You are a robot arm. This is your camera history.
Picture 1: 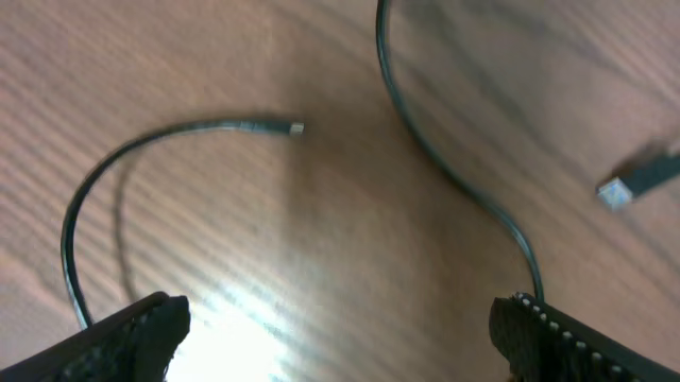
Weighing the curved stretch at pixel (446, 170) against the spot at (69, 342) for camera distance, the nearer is the spot at (69, 342).
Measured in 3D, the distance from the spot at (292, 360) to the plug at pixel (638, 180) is 217 mm.
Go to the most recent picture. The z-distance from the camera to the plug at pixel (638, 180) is 194 mm.
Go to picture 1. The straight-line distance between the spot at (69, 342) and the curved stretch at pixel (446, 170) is 173 mm.
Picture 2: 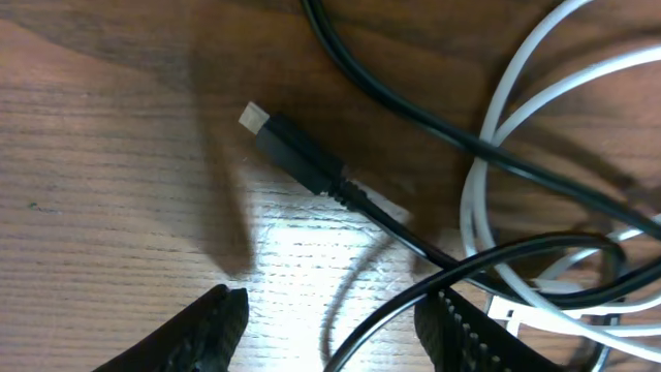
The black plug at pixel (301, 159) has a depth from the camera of 80 mm.
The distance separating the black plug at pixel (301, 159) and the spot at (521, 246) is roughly 62 mm.
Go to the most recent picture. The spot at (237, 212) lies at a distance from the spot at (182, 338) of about 39 mm.
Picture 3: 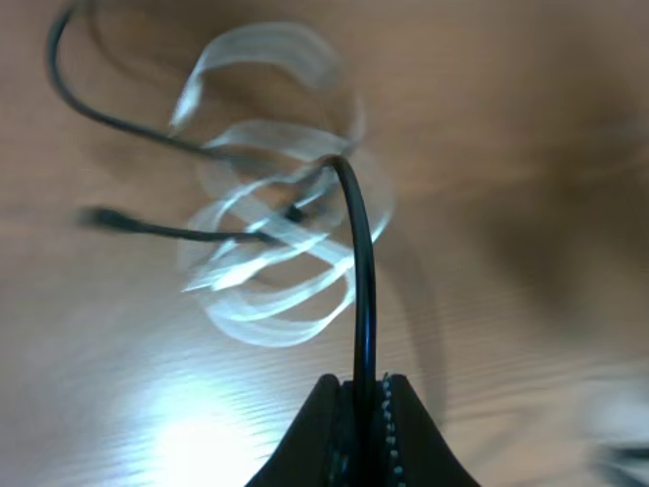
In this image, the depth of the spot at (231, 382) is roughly 268 mm.
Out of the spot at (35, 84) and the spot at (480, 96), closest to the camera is the spot at (35, 84).
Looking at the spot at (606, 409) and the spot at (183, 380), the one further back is the spot at (606, 409).
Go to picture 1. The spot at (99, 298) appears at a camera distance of 179 mm.
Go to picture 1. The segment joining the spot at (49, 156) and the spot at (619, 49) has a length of 326 mm.
